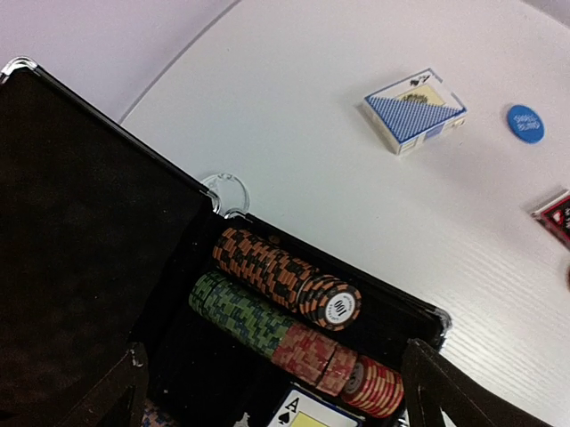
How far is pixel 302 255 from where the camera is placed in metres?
0.236

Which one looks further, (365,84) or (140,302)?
(365,84)

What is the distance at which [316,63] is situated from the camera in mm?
341

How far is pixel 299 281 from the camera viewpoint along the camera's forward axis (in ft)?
0.714

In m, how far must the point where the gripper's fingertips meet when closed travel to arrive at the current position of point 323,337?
0.132

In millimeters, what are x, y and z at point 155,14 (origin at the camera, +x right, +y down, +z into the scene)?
(-171, -276, 347)

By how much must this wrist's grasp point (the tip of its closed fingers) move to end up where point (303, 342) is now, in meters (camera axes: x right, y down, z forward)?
(0.020, 0.044, 0.111)

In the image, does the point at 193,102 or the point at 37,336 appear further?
the point at 193,102

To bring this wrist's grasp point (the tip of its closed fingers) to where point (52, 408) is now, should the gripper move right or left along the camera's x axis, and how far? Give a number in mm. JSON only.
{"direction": "left", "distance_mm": 54}

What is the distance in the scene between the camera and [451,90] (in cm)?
28.8

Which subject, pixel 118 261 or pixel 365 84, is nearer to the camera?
pixel 118 261

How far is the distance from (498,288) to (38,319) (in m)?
0.393

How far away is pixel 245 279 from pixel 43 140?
18.5 centimetres

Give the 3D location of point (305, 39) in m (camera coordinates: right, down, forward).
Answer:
(0.040, -0.225, 0.359)

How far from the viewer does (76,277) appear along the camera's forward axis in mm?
200

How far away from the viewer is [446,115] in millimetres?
258

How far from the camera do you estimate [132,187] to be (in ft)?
0.714

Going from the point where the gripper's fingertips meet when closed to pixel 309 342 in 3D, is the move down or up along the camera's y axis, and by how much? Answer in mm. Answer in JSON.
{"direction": "down", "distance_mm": 44}

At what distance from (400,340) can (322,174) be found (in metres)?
0.168

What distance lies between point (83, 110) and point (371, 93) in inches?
10.29

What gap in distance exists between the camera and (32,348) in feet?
0.578

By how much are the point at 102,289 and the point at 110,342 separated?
0.180 feet

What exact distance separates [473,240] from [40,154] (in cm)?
35.7

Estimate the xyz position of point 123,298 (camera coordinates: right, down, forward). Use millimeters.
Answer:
(-131, 77, 231)

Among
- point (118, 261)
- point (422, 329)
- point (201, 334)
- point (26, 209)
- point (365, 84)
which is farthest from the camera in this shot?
point (365, 84)

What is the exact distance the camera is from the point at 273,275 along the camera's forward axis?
0.222 metres

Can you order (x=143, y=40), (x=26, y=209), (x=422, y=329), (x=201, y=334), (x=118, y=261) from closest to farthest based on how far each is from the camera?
(x=26, y=209)
(x=422, y=329)
(x=118, y=261)
(x=201, y=334)
(x=143, y=40)
